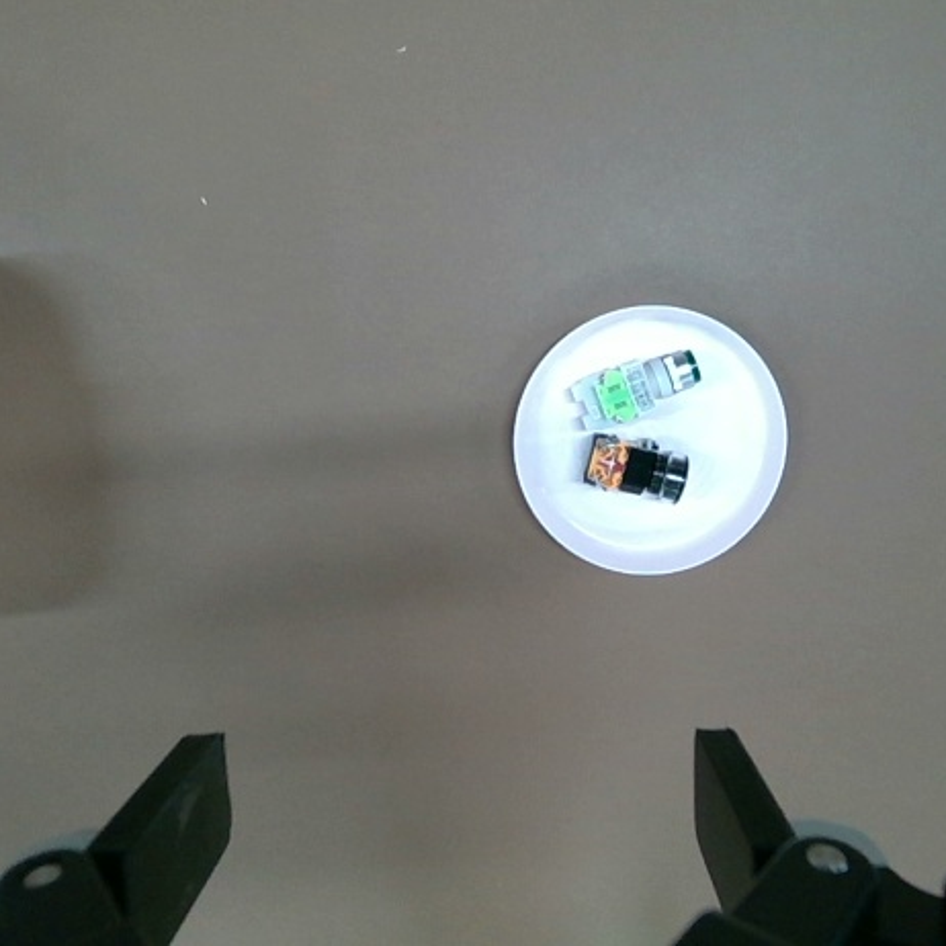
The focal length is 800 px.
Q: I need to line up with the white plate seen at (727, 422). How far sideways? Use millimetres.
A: 164 mm right
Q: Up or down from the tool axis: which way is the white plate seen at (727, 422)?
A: up
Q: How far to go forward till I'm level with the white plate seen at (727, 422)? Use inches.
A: 15.4 in
